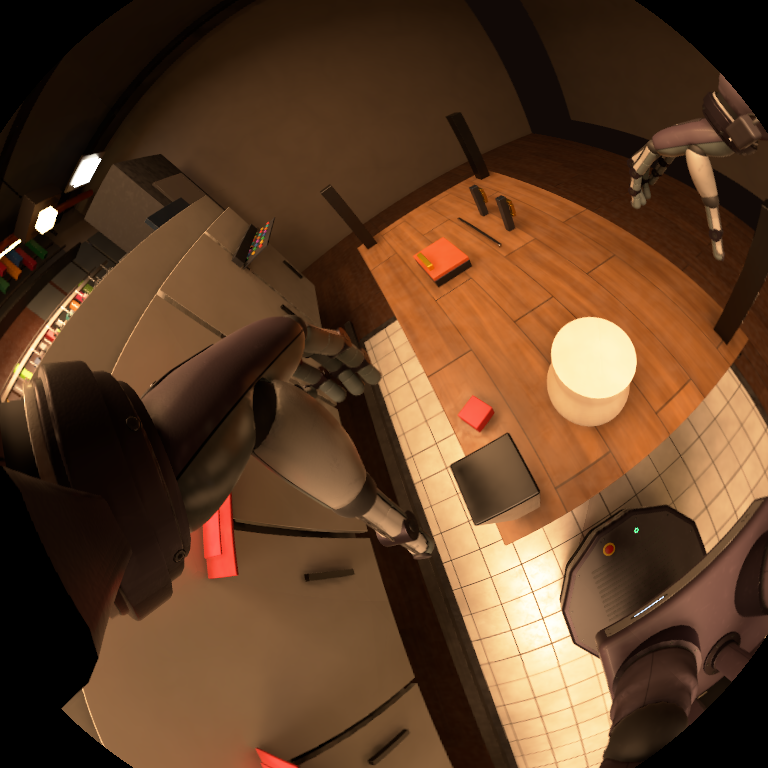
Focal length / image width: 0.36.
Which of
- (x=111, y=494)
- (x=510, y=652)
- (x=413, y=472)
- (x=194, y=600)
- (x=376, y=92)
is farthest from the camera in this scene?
(x=376, y=92)

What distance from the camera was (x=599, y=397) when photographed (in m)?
0.318

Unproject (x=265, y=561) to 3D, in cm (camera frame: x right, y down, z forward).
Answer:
(-26.1, 39.0, 48.2)

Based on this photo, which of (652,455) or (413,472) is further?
(413,472)

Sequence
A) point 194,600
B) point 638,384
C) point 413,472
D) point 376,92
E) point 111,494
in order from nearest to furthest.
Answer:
point 111,494, point 194,600, point 638,384, point 413,472, point 376,92

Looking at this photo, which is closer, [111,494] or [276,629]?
[111,494]

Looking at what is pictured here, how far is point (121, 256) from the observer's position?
6.743 ft

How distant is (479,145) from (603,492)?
4.147m

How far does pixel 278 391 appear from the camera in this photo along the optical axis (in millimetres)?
82

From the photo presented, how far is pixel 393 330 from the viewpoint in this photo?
1993 millimetres

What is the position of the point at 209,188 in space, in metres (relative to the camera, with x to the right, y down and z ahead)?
(-2.084, -2.335, 2.246)

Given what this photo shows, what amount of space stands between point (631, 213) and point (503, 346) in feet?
7.305

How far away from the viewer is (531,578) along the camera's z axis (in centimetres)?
87.2

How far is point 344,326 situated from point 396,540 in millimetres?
2345

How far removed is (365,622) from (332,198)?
139.8cm

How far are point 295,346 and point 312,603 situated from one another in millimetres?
679

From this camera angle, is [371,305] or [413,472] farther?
[371,305]

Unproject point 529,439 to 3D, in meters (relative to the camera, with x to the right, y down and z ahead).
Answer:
(0.264, 0.101, 0.448)

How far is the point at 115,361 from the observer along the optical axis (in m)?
0.430

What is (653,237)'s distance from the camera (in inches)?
42.94

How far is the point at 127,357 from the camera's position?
16.67 inches

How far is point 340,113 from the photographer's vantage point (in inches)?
80.58

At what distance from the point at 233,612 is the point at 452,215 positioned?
4.284 ft
